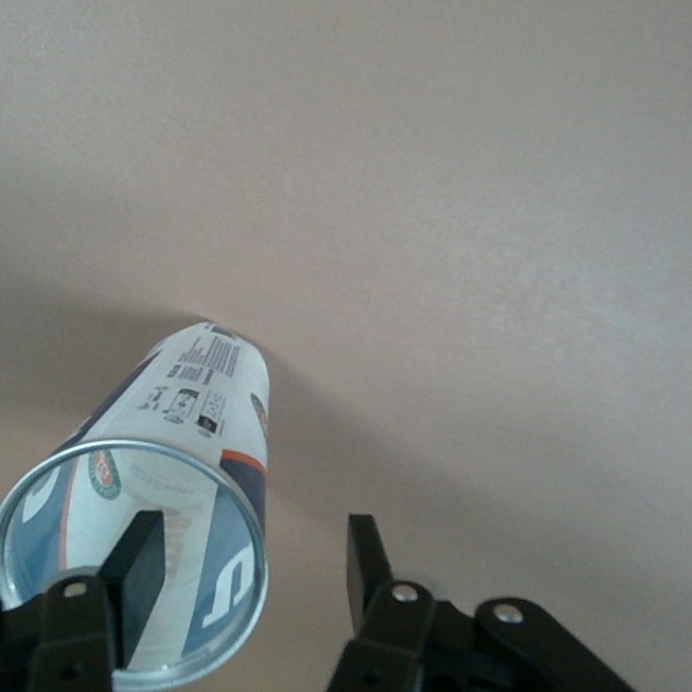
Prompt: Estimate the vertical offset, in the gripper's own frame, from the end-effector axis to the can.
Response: About 4.0 cm up.

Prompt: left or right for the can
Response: Pretty sure it's left.

